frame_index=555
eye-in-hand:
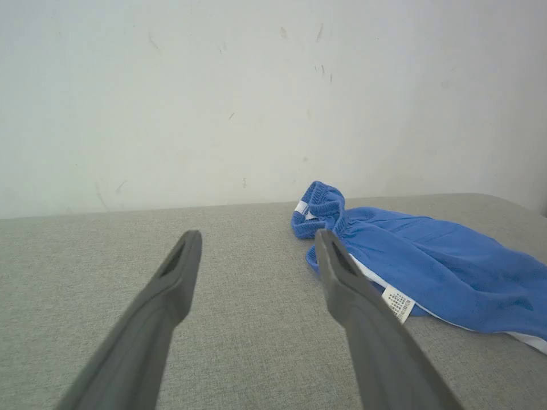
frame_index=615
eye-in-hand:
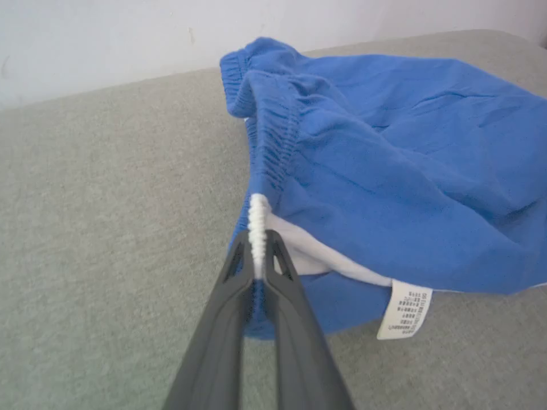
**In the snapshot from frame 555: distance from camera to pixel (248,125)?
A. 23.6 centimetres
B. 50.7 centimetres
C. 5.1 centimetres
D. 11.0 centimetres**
B

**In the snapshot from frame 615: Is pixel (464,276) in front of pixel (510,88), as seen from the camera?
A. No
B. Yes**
B

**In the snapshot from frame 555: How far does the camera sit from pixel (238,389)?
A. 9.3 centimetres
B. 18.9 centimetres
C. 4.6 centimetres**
B

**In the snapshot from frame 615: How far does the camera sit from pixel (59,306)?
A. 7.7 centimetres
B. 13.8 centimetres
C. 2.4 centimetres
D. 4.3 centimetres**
B

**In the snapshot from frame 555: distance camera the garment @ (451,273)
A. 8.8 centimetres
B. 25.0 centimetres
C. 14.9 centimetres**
B

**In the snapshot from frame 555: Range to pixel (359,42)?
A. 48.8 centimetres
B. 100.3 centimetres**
A

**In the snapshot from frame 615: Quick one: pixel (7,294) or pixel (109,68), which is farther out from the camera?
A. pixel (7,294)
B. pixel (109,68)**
B

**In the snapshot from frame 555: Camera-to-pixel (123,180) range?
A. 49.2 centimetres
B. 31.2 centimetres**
A

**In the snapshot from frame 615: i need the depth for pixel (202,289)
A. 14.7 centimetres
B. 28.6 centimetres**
A

